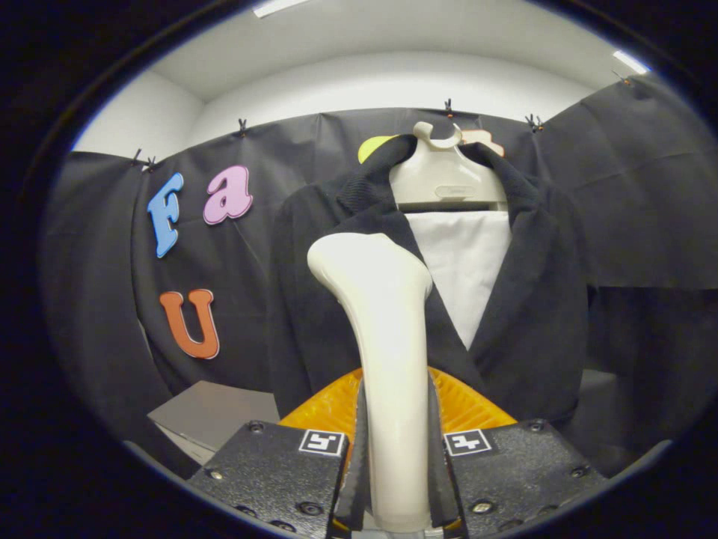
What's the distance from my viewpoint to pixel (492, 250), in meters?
0.216
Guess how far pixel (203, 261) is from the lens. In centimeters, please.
73.0
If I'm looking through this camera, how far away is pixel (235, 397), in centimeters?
51.1
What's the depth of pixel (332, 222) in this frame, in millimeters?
237
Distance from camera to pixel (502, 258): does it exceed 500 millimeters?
no
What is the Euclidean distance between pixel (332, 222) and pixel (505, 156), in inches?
33.9
